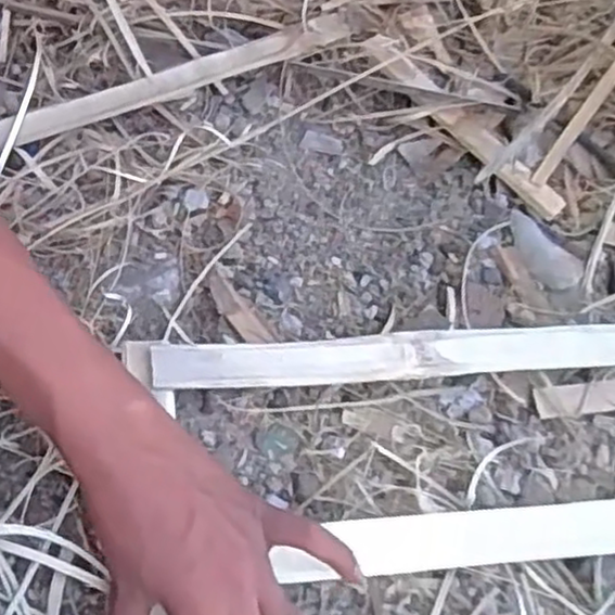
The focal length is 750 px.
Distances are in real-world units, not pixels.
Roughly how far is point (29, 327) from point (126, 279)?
14.1cm

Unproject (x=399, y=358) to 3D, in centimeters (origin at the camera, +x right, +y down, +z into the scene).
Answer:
(5.1, 2.7, 47.4)

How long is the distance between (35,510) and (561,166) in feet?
1.394

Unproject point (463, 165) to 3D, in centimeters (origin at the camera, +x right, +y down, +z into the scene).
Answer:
(11.2, -10.8, 57.1)

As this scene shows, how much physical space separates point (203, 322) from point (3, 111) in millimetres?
210

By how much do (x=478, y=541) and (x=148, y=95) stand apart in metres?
0.341

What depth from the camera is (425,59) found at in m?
0.563

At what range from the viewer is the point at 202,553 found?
1.205 feet

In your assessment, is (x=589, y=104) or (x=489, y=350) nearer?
(x=489, y=350)

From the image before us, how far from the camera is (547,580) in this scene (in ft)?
1.534

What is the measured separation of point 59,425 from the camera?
0.356 m

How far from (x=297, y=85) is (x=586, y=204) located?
222 millimetres

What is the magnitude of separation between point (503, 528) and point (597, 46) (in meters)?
0.338

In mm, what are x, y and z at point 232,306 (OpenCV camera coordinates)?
(-51, -3, 495)

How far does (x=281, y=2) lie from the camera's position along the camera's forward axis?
1.805ft

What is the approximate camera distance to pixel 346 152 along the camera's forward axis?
1.848 feet

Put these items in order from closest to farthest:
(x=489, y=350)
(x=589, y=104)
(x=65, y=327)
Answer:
(x=65, y=327) → (x=489, y=350) → (x=589, y=104)

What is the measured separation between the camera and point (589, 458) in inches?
19.91

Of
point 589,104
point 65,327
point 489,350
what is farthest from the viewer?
point 589,104

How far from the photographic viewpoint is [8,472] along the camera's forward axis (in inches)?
17.16

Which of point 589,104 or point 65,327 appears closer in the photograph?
point 65,327

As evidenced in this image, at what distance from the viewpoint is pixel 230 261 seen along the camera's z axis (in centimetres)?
50.6
